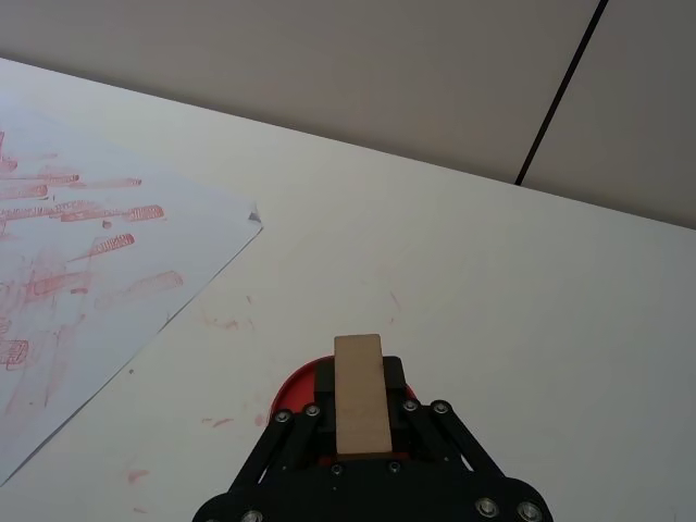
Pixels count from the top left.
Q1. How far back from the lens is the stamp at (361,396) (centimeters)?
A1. 15.0 centimeters.

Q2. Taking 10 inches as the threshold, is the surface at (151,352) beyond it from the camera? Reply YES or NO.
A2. NO.

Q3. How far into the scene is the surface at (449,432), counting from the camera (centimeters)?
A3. 13.8 centimeters.

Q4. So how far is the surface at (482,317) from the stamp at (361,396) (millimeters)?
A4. 105 millimeters.

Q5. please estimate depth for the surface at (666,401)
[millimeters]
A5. 206 millimeters.

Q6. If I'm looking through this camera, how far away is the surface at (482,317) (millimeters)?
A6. 228 millimeters.

